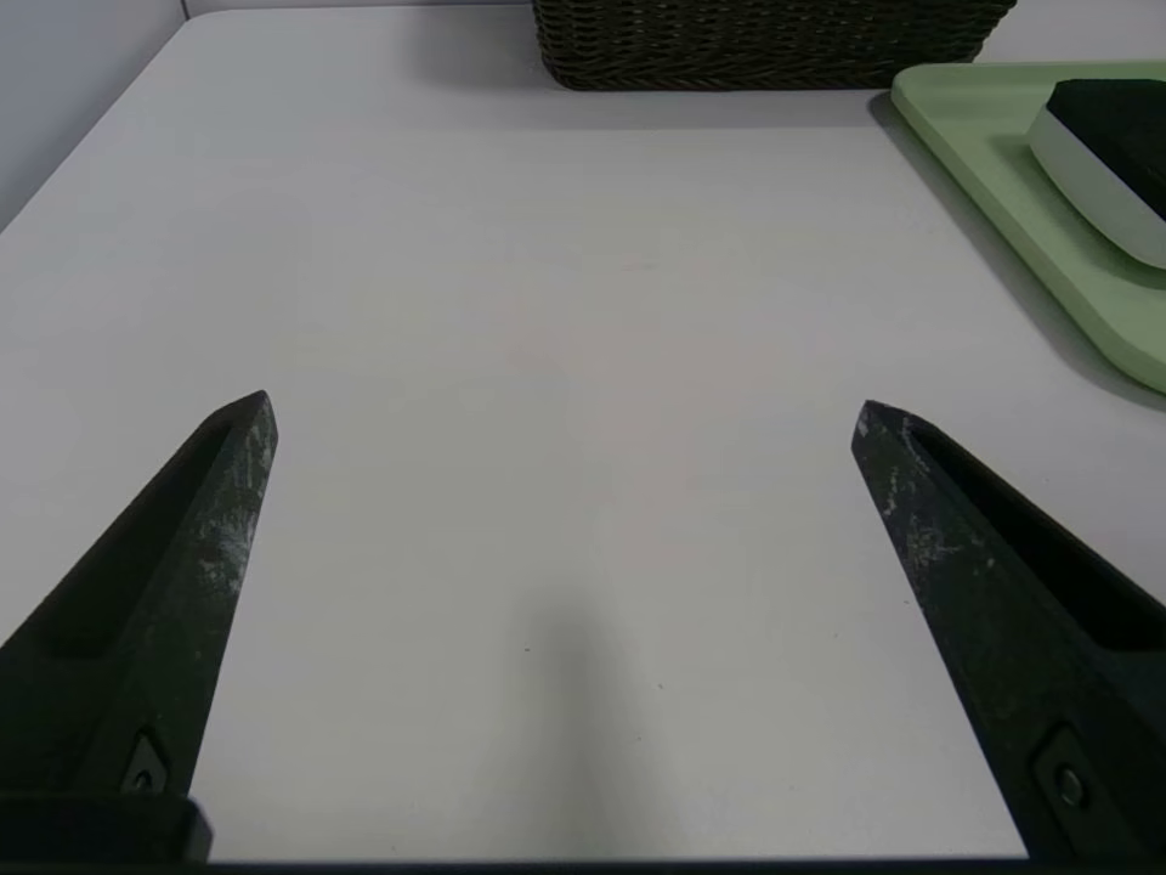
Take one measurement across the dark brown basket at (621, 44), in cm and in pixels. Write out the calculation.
Actual span ≈ 23.3 cm
Edges: (539, 44), (981, 44)
Span in the image = 981 - 539 = 442 px
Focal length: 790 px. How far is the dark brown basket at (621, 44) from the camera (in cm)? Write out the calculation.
Distance = focal length × actual span / span in the image = 790 × 23.3 / 442 = 41.6 cm
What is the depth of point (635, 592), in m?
0.202
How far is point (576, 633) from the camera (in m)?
0.195
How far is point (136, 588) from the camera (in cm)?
7.9
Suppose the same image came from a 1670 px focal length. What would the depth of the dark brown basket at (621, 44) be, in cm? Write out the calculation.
Distance = focal length × actual span / span in the image = 1670 × 23.3 / 442 = 88.0 cm
